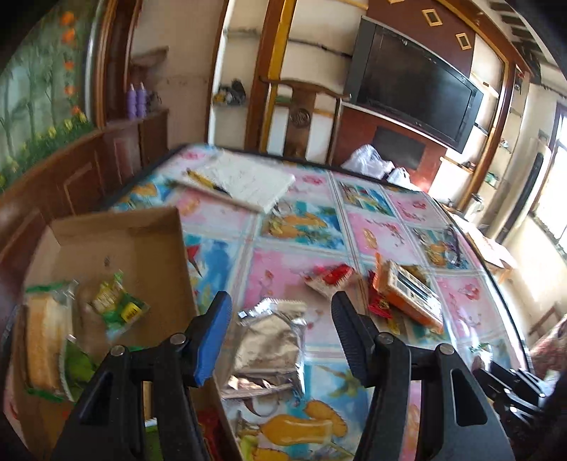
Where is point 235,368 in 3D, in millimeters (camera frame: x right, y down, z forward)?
(-37, 102, 147)

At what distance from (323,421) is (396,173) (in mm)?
1467

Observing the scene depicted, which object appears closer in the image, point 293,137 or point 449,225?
point 449,225

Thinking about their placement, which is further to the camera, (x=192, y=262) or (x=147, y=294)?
(x=192, y=262)

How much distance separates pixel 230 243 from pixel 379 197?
39.3 centimetres

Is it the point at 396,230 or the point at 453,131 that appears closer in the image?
the point at 396,230

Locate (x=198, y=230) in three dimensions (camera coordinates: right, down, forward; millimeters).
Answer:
(-117, -11, 290)

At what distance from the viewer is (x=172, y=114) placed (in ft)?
4.206

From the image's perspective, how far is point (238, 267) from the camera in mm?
253

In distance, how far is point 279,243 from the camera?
0.298m

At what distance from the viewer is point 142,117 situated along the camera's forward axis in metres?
1.008

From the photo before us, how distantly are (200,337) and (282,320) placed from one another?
129 mm

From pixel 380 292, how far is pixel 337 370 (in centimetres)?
9.9

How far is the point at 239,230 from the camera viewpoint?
305 mm

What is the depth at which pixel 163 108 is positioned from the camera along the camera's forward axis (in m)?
1.235

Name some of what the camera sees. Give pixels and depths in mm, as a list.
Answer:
- red-and-white sachet [330, 278]: 242 mm
- green-and-yellow sachet [119, 305]: 147 mm
- open brown cardboard box [117, 241]: 222 mm

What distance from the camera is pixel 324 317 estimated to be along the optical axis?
219mm

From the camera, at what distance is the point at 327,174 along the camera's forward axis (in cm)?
53.6
